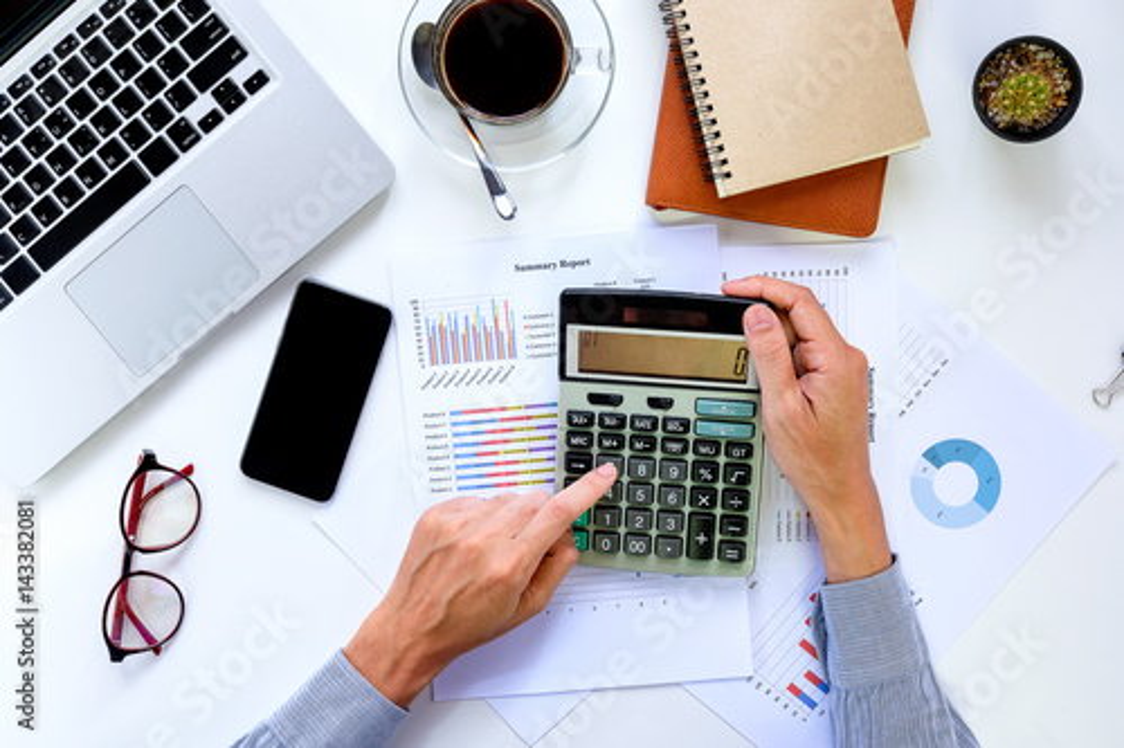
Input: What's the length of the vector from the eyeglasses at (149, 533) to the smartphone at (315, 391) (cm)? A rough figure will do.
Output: About 15 centimeters, straight-line.
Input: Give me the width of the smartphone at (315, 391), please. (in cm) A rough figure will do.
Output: About 6 centimeters.
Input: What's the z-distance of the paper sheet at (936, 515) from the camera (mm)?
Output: About 869 millimeters from the camera.
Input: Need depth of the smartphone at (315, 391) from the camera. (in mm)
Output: That's 861 millimeters.
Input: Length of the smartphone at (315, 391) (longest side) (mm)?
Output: 135 millimeters or so.
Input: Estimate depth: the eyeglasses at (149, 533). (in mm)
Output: 880 millimeters, roughly.
